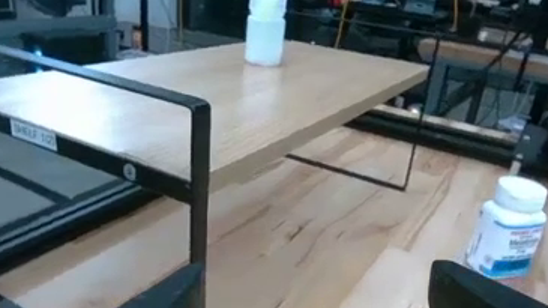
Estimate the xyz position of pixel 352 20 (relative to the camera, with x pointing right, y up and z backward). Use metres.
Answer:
(0.543, 0.924, -3.498)

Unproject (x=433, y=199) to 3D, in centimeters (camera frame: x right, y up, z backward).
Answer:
(18.6, -5.3, -56.9)

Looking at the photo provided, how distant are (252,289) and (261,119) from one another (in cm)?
15.0

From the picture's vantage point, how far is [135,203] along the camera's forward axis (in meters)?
0.49

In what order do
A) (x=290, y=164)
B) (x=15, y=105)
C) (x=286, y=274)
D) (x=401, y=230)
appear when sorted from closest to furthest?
(x=15, y=105)
(x=286, y=274)
(x=401, y=230)
(x=290, y=164)

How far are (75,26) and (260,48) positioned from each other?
3251 mm

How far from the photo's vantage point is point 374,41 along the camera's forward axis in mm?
3453

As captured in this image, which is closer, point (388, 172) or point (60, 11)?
point (388, 172)

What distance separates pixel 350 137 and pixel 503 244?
367 millimetres

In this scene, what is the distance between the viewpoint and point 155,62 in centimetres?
41.4

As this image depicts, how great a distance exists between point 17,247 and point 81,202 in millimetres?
88

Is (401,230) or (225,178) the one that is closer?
(225,178)

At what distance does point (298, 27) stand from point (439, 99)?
68.91 inches

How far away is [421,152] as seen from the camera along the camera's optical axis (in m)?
0.72

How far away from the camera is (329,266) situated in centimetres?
41.7

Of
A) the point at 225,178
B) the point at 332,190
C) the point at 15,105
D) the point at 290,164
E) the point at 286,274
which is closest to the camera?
the point at 225,178

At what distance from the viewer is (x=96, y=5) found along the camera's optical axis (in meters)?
3.57

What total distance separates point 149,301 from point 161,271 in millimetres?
320

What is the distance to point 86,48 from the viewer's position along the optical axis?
3.41m

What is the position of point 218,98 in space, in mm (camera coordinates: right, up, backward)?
(-37, 37, -332)

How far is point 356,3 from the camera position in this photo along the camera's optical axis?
3.47 m

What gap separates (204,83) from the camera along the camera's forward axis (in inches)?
14.33

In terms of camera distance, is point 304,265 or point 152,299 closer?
point 152,299
